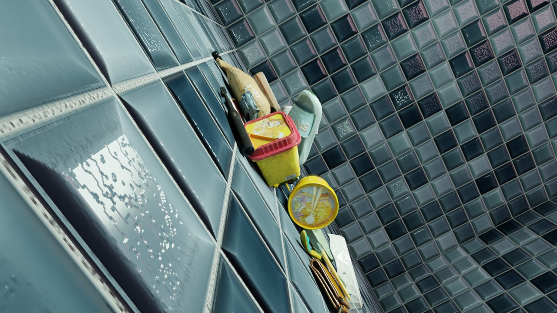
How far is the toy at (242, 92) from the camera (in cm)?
112.1
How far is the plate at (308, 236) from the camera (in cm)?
112.7
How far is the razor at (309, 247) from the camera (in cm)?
88.6
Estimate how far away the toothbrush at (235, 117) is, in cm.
82.6
